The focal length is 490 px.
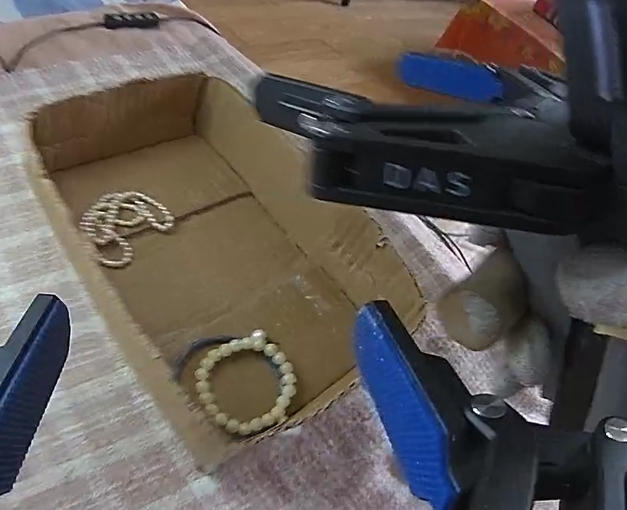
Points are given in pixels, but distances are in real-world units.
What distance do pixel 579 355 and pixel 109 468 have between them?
0.752ft

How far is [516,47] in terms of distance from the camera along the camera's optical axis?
4.621 feet

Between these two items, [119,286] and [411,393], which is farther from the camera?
[119,286]

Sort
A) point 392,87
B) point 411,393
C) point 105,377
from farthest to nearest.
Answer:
1. point 392,87
2. point 105,377
3. point 411,393

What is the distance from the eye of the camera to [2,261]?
0.278 meters

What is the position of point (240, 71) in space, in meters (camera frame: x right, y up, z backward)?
(-0.075, 0.199, -0.508)

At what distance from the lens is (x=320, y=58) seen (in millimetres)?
1332

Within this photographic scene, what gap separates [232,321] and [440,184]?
8.84 inches

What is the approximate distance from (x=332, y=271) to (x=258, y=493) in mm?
170

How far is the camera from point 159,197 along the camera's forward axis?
35.6cm

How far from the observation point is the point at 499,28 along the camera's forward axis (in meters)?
1.418

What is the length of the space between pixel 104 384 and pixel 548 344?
0.754 ft

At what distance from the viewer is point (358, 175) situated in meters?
0.121

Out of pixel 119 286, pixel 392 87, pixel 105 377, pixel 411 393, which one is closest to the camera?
pixel 411 393

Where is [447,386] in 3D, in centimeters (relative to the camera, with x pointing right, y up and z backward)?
(2.7, -2.6, -9.2)

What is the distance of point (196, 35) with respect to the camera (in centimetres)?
54.3

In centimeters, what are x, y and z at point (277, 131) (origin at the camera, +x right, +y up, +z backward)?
(-2.6, 9.2, -36.4)

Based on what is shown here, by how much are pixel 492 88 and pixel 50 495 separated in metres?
0.295

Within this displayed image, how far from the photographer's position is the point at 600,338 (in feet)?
0.512

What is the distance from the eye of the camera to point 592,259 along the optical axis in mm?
122

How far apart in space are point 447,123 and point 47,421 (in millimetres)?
244

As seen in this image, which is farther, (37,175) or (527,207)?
(37,175)

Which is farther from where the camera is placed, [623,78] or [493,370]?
[493,370]
